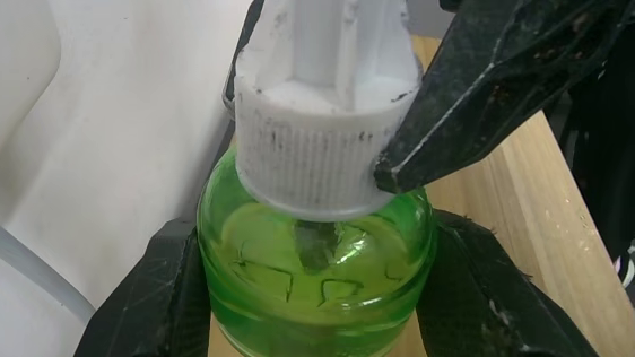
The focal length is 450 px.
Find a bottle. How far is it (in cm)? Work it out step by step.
Position in the image: (314, 298)
Endpoints: (201, 249), (417, 297)
Size in the image = √((417 − 201)² + (297 − 249)²) = 221 px
True size ≈ 3.7 cm
Depth = focal length × true size ÷ size in the image = 450 × 3.7 ÷ 221 = 7.5 cm
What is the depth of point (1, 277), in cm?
15.5
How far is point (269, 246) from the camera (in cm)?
6.9
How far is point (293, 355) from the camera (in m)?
0.076
